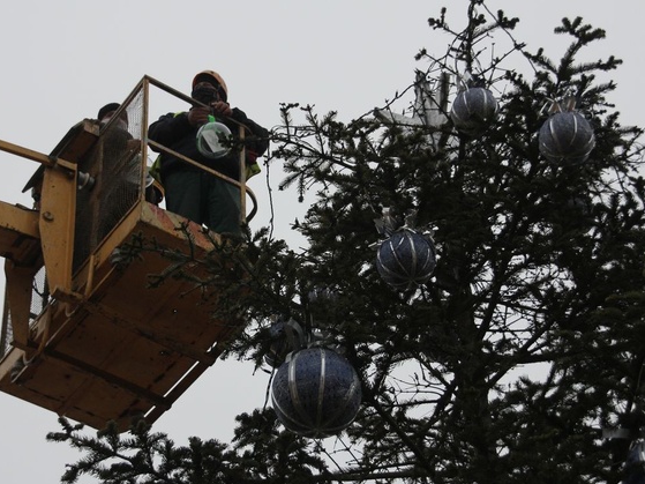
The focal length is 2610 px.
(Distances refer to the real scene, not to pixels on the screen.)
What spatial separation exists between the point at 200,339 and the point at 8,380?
212 centimetres

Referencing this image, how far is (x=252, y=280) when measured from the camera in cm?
1515

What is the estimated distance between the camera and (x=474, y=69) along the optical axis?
20.6 m

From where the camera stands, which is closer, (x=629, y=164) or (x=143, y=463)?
(x=143, y=463)

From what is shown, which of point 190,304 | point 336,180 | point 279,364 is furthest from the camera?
point 190,304

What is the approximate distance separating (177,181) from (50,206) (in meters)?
1.17

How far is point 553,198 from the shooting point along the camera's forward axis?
1813 centimetres

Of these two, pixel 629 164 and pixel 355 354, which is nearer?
pixel 355 354

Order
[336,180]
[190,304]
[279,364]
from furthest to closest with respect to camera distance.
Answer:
1. [190,304]
2. [336,180]
3. [279,364]

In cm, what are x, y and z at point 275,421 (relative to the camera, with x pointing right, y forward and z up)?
(-31, 1724, -118)

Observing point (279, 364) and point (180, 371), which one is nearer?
point (279, 364)

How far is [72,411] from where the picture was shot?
961 inches

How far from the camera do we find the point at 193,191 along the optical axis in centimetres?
2353

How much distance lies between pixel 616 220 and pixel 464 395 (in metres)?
2.96

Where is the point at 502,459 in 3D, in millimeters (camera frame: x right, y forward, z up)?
(955, 13850, -1151)

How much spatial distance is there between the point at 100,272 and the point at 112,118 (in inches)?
107

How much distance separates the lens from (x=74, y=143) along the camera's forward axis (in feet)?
80.8

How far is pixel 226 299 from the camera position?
15856 mm

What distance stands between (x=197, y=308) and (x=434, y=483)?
22.6 feet

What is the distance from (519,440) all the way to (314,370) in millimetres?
1164

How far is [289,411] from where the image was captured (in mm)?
14096

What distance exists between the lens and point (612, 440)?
547 inches

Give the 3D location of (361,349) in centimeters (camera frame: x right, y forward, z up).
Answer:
(26, 1747, -72)
